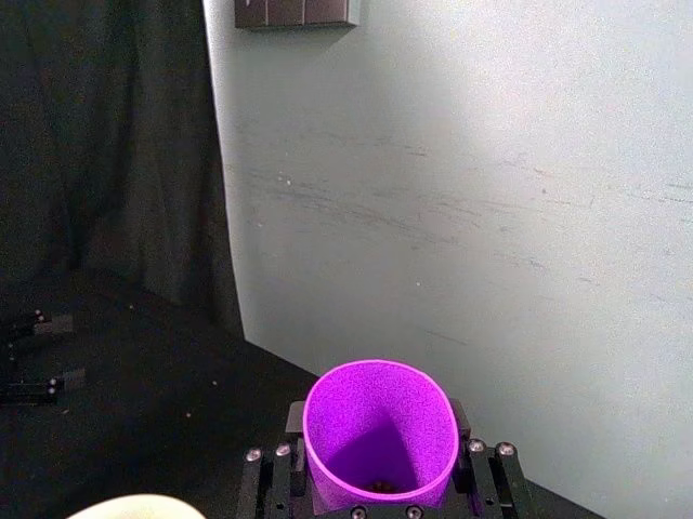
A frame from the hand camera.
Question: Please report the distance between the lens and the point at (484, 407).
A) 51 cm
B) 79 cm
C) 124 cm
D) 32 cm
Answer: B

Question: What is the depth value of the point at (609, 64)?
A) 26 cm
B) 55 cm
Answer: B

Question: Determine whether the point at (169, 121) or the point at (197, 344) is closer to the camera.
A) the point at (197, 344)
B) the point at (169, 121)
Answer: A

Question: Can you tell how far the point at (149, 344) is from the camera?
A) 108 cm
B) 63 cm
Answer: B

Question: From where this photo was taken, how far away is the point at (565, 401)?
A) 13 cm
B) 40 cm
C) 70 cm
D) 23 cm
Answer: C

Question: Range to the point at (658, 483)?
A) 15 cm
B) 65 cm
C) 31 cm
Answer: B

